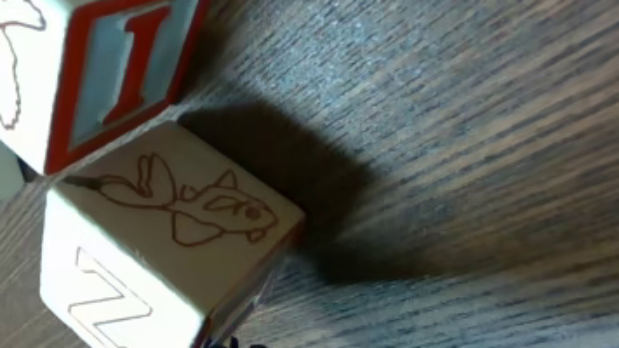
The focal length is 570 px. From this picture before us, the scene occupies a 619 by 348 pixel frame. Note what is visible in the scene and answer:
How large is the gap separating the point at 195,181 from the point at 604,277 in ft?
0.193

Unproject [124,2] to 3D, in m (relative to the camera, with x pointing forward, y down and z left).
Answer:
(0.068, -0.021, 0.023)

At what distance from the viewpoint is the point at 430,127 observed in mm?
79

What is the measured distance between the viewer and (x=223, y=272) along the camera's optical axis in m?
0.079

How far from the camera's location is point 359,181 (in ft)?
0.291

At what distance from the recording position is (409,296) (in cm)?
9.4

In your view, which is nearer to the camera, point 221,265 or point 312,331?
point 221,265

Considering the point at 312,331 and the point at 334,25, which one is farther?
the point at 312,331

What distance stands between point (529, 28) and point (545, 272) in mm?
34

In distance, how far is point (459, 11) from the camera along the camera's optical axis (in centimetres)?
7.1

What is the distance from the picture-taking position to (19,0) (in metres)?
0.063

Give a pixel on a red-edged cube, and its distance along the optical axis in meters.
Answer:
[53,9], 0.061 meters

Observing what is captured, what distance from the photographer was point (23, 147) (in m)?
0.076

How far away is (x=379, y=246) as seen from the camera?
0.303 ft

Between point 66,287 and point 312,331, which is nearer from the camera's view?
point 66,287

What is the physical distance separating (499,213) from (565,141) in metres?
0.013

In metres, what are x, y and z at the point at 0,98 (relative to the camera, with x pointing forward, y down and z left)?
(0.073, -0.010, 0.043)

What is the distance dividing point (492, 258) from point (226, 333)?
0.042 metres
